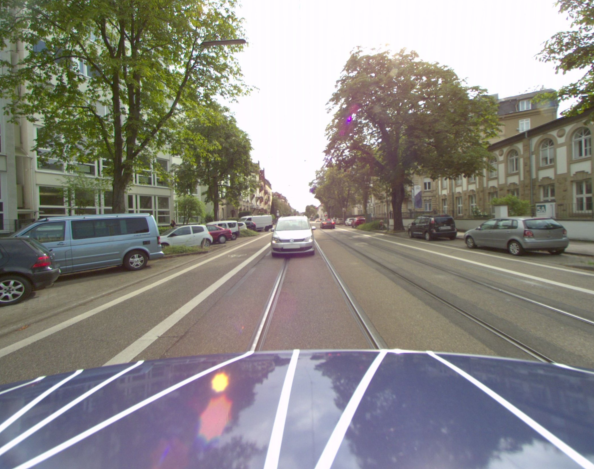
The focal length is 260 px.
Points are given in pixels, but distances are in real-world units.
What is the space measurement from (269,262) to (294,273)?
2302mm

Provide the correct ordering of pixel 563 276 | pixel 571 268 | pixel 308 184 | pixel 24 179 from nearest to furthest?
pixel 563 276, pixel 571 268, pixel 24 179, pixel 308 184

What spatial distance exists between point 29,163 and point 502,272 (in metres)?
24.4

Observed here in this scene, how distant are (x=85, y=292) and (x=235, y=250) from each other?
8728 millimetres

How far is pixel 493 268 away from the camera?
26.6ft

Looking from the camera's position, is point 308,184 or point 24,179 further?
point 308,184

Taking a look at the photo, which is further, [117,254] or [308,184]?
[308,184]

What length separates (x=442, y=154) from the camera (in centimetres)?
1805

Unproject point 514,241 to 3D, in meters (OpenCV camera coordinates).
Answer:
(8.00, 0.25, 9.57)

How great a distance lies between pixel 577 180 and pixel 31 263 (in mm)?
27779

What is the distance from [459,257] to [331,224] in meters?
25.5

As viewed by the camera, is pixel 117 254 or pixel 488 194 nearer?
pixel 117 254

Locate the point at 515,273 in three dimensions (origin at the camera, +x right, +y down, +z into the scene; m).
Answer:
(6.14, 1.07, 7.36)

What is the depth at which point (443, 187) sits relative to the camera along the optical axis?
113ft

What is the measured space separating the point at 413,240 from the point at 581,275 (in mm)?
10985

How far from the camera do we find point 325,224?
117 feet

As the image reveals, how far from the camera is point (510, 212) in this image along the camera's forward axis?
1686 cm

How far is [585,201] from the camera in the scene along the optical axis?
17339mm

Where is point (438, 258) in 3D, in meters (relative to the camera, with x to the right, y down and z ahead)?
(5.39, 0.88, 9.94)

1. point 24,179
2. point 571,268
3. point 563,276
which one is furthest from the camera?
point 24,179

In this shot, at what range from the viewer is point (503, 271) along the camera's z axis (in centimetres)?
759

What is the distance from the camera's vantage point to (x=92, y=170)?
883 inches

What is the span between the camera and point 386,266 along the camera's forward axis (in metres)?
8.77
